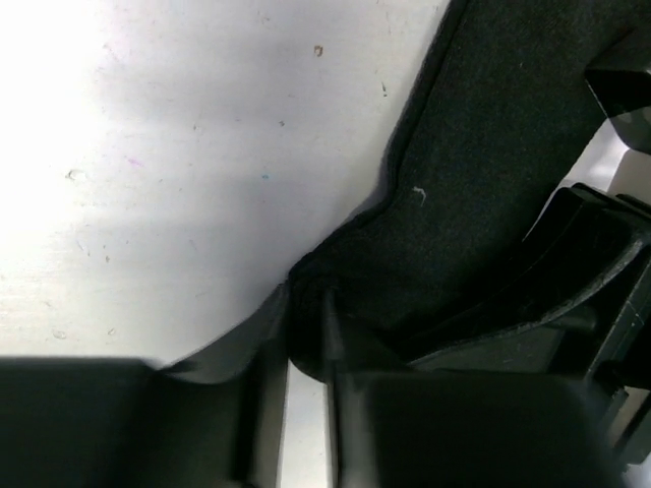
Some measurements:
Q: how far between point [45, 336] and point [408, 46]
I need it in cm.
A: roughly 14.6 centimeters
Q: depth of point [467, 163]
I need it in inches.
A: roughly 5.9 inches
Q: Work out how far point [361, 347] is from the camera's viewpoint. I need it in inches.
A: roughly 3.4 inches
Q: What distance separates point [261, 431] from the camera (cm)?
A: roughly 7.9 centimeters
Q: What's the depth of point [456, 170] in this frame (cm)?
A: roughly 15.0 centimeters
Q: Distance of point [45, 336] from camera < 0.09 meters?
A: no
